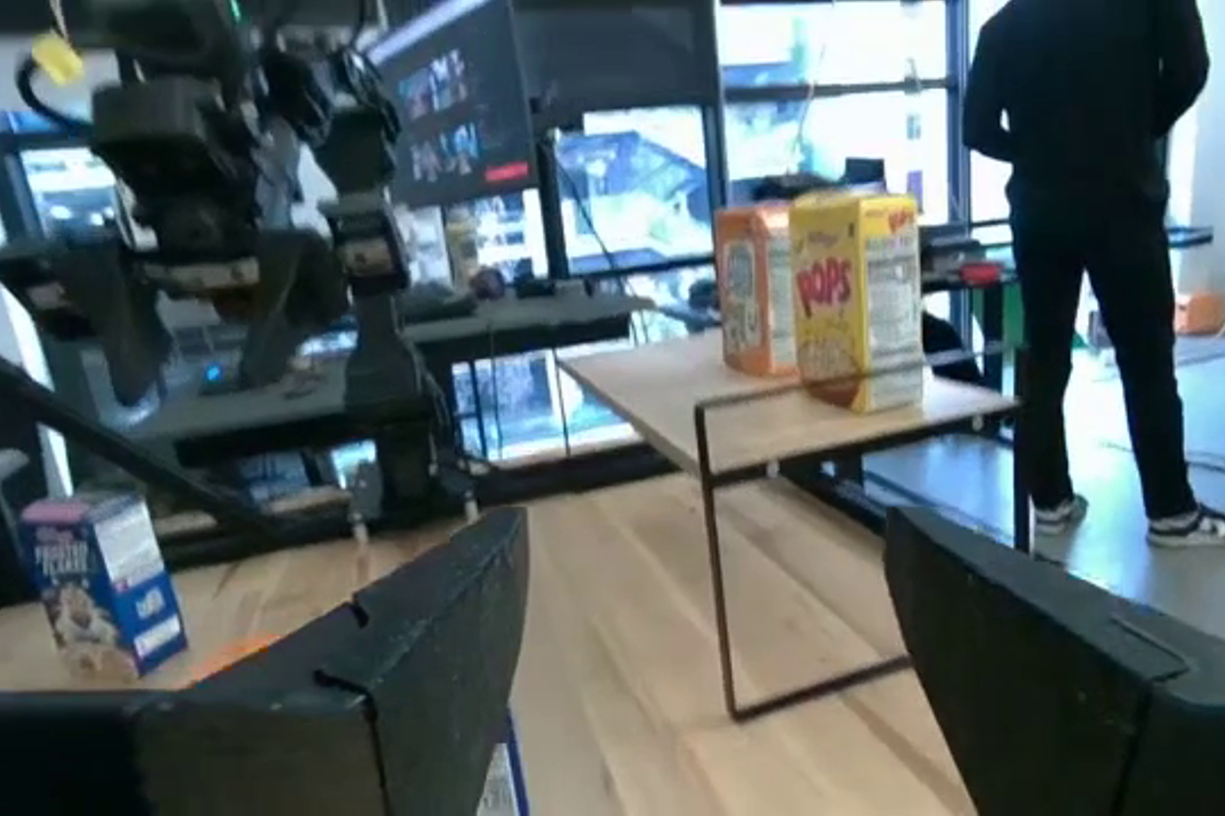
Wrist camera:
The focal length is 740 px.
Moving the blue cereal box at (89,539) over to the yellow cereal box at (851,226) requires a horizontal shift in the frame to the right.
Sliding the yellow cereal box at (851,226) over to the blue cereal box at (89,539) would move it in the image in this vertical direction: down.
